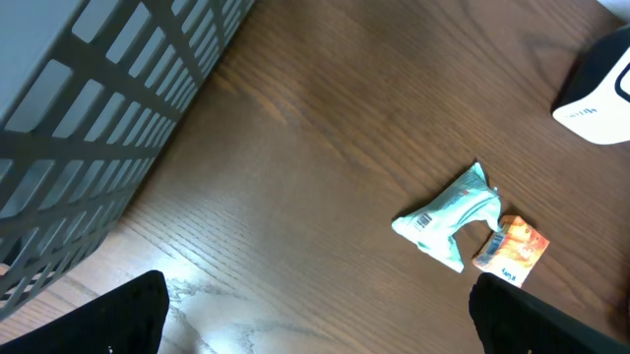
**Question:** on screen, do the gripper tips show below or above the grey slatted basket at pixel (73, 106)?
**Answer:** below

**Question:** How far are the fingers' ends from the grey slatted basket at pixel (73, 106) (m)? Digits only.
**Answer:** 0.120

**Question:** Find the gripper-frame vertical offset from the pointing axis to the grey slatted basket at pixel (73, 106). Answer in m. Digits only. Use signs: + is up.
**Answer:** 0.042

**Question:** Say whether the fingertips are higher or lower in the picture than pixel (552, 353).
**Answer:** higher

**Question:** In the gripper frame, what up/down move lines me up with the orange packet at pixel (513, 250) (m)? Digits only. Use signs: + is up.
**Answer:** -0.160

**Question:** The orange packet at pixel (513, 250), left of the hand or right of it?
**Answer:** right

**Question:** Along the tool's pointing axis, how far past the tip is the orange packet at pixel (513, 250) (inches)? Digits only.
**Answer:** 8.5

